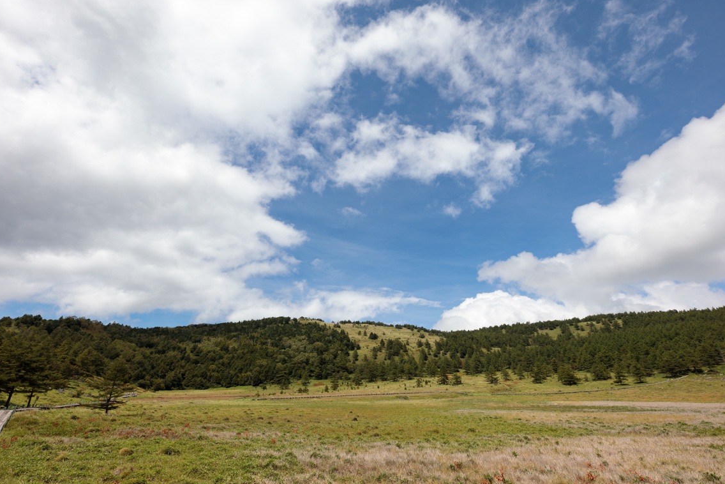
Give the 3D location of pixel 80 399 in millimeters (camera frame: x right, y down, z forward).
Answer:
(-65577, 37078, 71659)

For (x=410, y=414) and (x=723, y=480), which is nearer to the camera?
(x=723, y=480)

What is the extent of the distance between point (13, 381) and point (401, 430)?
63.6 meters

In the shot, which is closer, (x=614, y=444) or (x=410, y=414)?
(x=614, y=444)

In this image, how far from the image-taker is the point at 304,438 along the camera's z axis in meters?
32.7

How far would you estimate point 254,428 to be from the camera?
38011 mm

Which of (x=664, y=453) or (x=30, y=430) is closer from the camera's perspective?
(x=664, y=453)

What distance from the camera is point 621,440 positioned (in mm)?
28183

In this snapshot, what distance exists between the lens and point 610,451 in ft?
76.7

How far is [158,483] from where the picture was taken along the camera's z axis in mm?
16056

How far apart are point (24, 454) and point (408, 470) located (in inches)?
978

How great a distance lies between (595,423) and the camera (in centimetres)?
3987

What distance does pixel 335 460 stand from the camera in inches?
880

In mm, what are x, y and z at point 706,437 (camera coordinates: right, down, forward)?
(31627, 18124, 28130)

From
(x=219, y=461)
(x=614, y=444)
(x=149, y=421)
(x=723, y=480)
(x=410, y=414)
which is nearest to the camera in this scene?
(x=723, y=480)

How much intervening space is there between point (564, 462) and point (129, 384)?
67848 millimetres

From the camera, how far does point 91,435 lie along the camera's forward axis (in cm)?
2856

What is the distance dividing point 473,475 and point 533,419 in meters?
34.8

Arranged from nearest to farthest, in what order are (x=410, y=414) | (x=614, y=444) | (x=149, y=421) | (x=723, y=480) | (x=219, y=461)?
(x=723, y=480), (x=219, y=461), (x=614, y=444), (x=149, y=421), (x=410, y=414)

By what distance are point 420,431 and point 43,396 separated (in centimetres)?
8870

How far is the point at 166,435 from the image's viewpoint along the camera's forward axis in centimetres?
2938

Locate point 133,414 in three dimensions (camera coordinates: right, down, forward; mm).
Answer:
(-35070, 26735, 47271)

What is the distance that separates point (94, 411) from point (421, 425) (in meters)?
51.3
